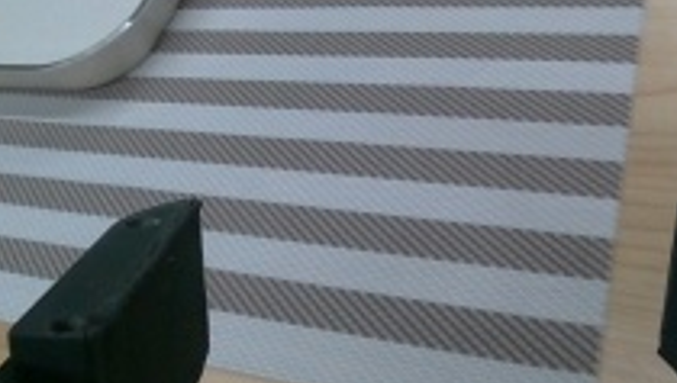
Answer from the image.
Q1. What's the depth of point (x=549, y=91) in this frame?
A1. Its depth is about 19.2cm.

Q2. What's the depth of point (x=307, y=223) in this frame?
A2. Its depth is about 19.0cm.

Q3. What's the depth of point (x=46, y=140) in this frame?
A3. Its depth is about 24.5cm.

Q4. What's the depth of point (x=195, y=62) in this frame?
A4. Its depth is about 24.6cm.

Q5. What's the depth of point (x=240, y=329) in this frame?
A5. Its depth is about 17.7cm.

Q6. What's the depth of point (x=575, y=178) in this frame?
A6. Its depth is about 17.3cm.

